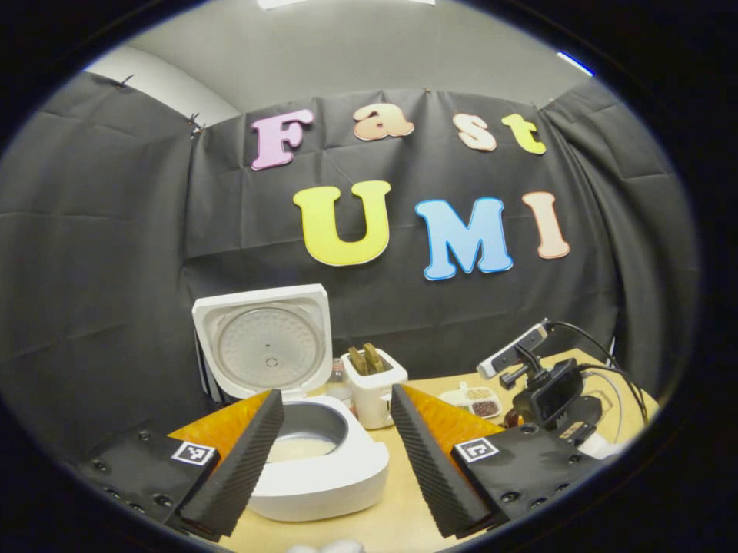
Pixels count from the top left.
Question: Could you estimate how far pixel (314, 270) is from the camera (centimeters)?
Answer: Relative to the camera, pixel (314, 270) sits at a depth of 88.2cm.

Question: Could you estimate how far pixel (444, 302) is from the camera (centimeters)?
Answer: Relative to the camera, pixel (444, 302) sits at a depth of 88.4cm.

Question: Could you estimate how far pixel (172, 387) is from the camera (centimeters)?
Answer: Relative to the camera, pixel (172, 387) sits at a depth of 62.0cm.

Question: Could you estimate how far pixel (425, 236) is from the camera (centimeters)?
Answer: Relative to the camera, pixel (425, 236) sits at a depth of 88.5cm.

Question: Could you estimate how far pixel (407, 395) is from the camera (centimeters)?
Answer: Relative to the camera, pixel (407, 395) sits at a depth of 12.7cm.

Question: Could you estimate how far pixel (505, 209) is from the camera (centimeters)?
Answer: Relative to the camera, pixel (505, 209) sits at a depth of 88.0cm.

